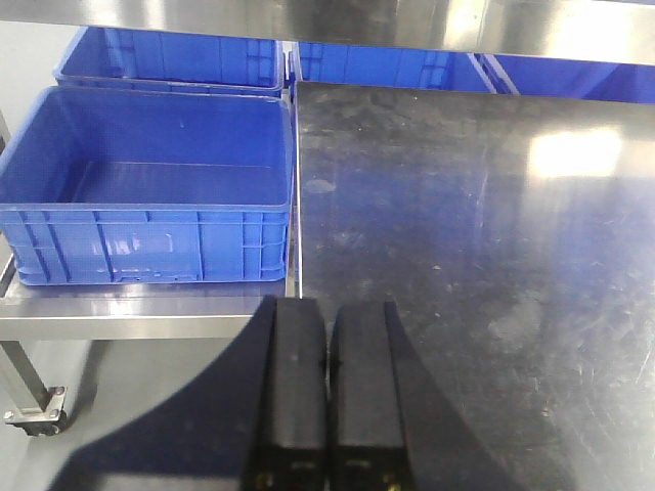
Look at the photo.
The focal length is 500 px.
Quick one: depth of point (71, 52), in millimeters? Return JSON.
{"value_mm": 987}
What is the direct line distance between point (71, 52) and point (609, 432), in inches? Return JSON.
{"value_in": 41.3}
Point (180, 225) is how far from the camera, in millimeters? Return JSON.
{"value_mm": 719}
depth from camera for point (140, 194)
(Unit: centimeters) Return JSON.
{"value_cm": 94.2}
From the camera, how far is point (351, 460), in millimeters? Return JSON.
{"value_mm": 78}
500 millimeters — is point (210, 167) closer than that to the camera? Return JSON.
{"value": false}
